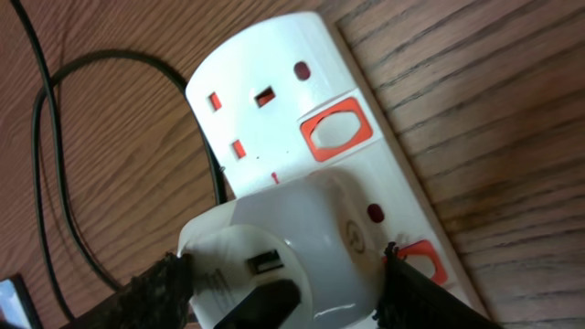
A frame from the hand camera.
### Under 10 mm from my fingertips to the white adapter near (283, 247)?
no

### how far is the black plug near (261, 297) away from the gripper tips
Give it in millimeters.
~21 mm

